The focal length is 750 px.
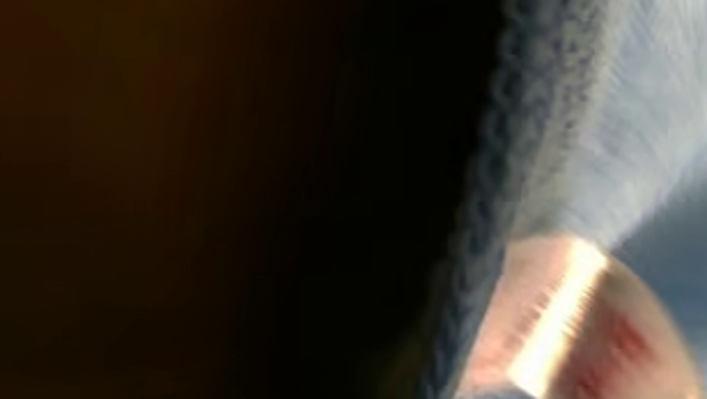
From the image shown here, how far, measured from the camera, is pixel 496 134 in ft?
0.278

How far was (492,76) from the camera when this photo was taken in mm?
83

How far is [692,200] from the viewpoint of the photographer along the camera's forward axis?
15.6 centimetres

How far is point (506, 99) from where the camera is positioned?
8.4cm

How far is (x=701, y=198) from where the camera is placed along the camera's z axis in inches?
6.24

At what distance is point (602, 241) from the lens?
0.137 metres

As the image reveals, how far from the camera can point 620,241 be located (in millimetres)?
142

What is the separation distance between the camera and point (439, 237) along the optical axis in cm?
8.7

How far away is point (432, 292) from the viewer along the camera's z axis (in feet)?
0.288
